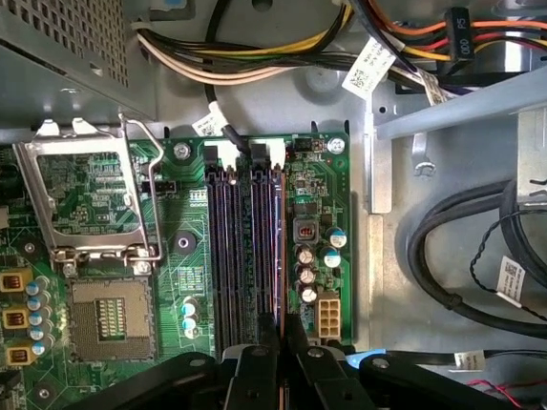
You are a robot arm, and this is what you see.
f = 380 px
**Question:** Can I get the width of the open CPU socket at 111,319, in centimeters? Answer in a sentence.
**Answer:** It's about 4.0 centimetres across.

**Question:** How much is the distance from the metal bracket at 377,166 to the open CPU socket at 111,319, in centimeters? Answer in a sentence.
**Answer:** They're about 15.0 centimetres apart.

